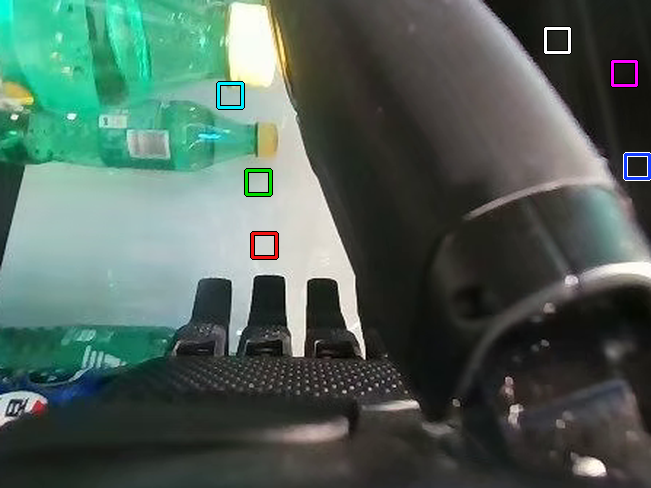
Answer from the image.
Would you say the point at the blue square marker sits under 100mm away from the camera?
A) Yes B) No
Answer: B)
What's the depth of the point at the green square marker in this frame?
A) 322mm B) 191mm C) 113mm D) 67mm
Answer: A)
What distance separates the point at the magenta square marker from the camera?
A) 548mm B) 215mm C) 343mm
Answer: B)
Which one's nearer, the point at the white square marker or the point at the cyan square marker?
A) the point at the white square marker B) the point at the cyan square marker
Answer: A)
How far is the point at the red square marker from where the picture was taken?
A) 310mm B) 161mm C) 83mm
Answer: A)
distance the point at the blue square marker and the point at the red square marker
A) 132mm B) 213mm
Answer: B)
